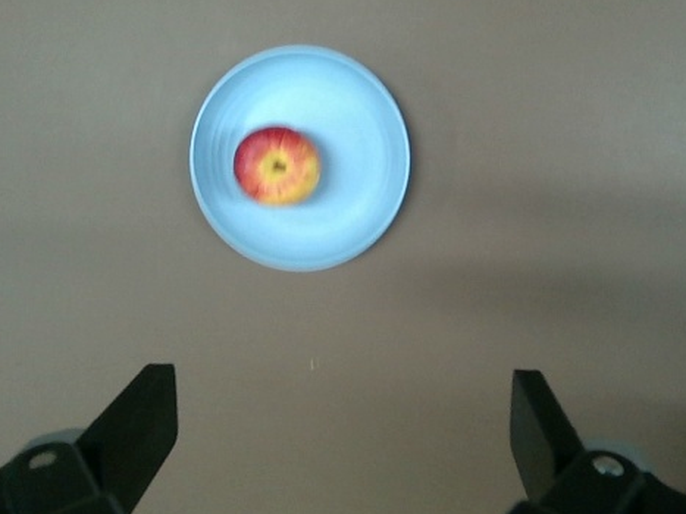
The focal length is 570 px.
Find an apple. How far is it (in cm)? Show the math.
Pixel: (276, 165)
Edge pixels: (234, 165), (319, 165)
Size in pixels = 319 - 234 = 85 px
Physical size ≈ 7.1 cm
Distance from the camera = focal length * physical size / size in pixels = 570 * 7.1 / 85 = 47.6 cm
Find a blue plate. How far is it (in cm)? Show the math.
Pixel: (315, 91)
Edge pixels: (299, 46), (299, 270)
Size in pixels = 270 - 46 = 224 px
Physical size ≈ 20.4 cm
Distance from the camera = focal length * physical size / size in pixels = 570 * 20.4 / 224 = 51.9 cm
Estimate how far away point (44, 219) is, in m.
0.55
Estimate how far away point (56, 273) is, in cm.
55.3
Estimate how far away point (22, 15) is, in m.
0.53
